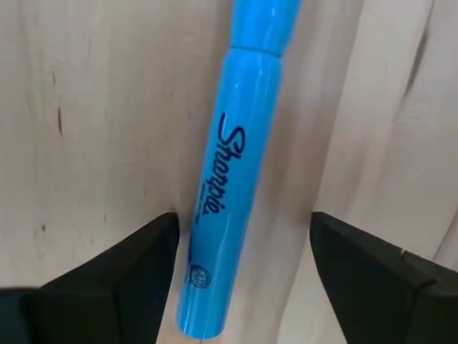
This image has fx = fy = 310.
Query: In the wrist camera image, what side-to-side and up-down translation aligns the tool tip with the light blue marker at (238, 163) in inches? Roughly is fine. Say it as you would aloud.
Result: zero inches to the left; one inch up
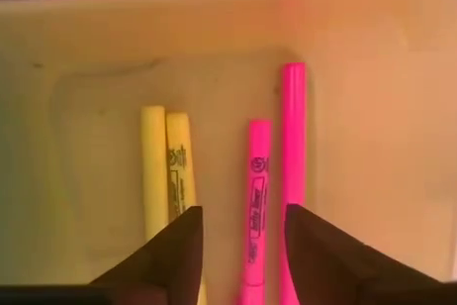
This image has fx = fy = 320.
Query: In the wrist camera image, what side-to-side and up-down translation aligns the tool tip with the yellow tray at (0, 132) in inches? Roughly is fine. Say it as you would aloud.
Result: four inches to the left; one inch up
